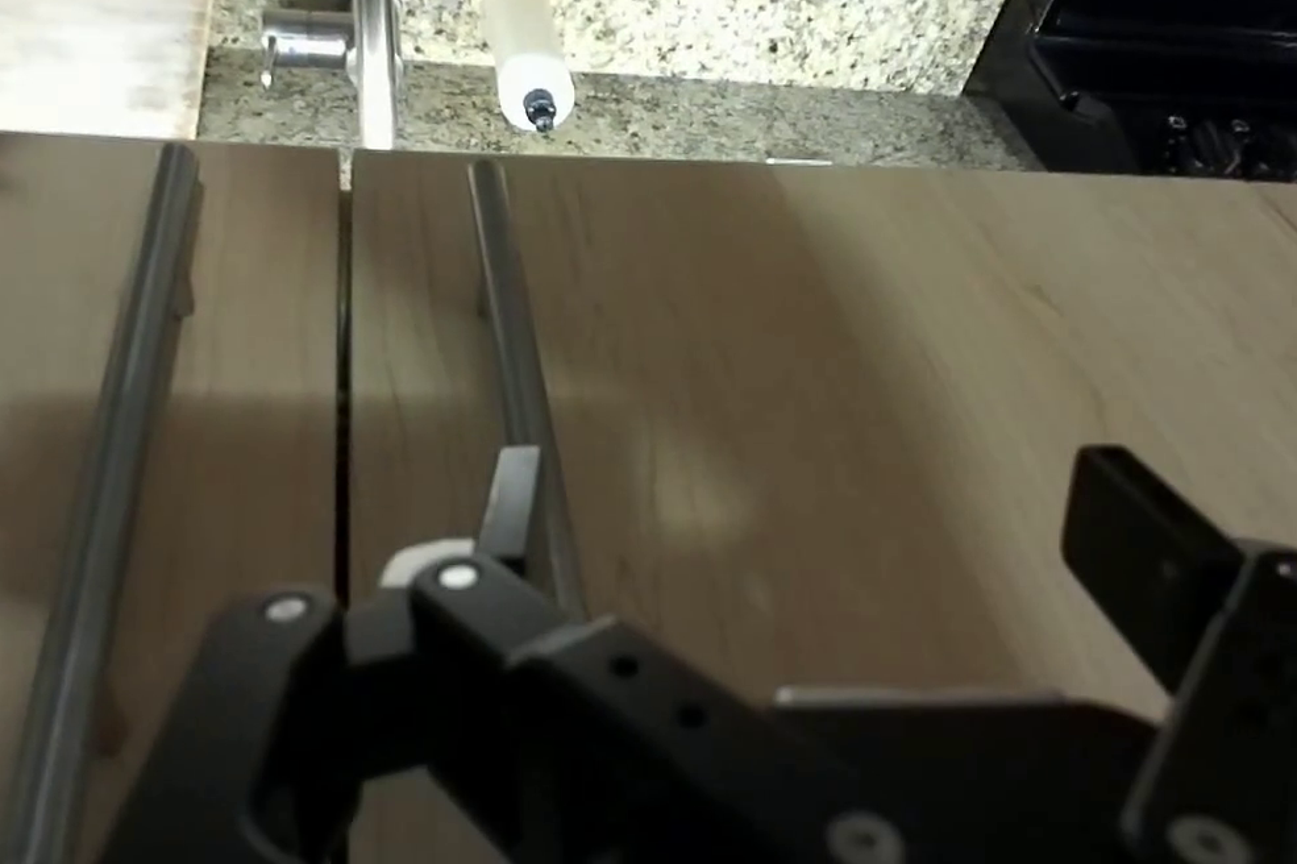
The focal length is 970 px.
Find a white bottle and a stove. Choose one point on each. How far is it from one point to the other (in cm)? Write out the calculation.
White bottle: pixel (518, 25), depth ≈ 85.0 cm
Stove: pixel (1221, 45), depth ≈ 102.6 cm
Difference in the image plane ≈ 72.8 cm
Depth difference = 102.6 − 85.0 = 17.6 cm
Total distance = √(difference in the image plane² + depth difference²) = √(72.8² + 17.6²) = 74.9 cm
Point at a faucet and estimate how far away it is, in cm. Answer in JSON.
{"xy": [314, 38], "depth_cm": 84.3}
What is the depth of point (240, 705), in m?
0.093
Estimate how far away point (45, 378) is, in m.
0.255
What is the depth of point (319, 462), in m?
0.256
